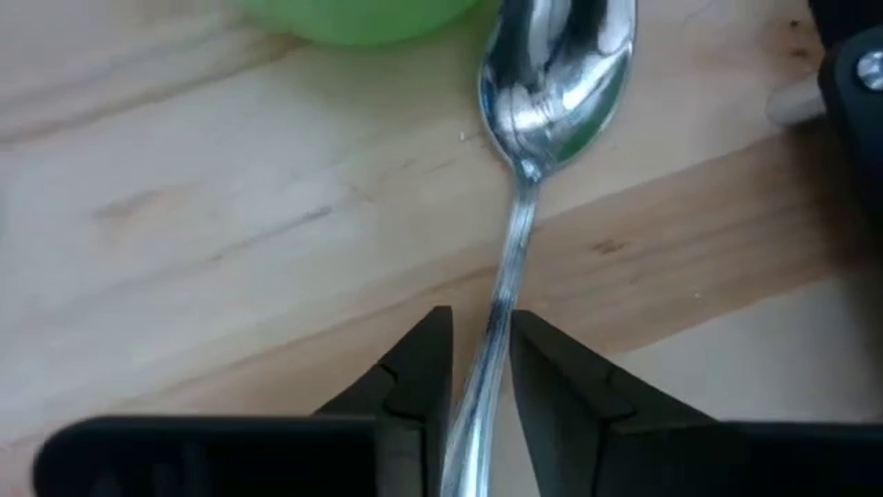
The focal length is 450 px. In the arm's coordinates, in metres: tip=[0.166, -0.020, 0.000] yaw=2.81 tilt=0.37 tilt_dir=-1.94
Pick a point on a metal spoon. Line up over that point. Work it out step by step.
Metal spoon: at (553, 69)
Going straight down, the gripper lands at: (477, 316)
Gap right in the image ~ 0.018 m
Gap up in the image ~ 0.064 m
Image right, in the arm's axes = (cos(yaw), sin(yaw)) = (cos(2.81), sin(2.81)) = (-0.946, 0.326)
Image up, in the arm's axes = (-sin(yaw), cos(yaw)) = (-0.326, -0.946)
Move = gap right * image right + gap up * image up = 0.018 * (-0.946, 0.326) + 0.064 * (-0.326, -0.946) = (-0.038, -0.055) m
Target = tip + move = (0.166, -0.020) + (-0.038, -0.055) = (0.128, -0.075) m
Length of the move = sqrt((-0.038)**2 + (-0.055)**2) = 0.067 m
Lined up to begin with (within 0.02 m)? 0.067 >= 0.02, so no
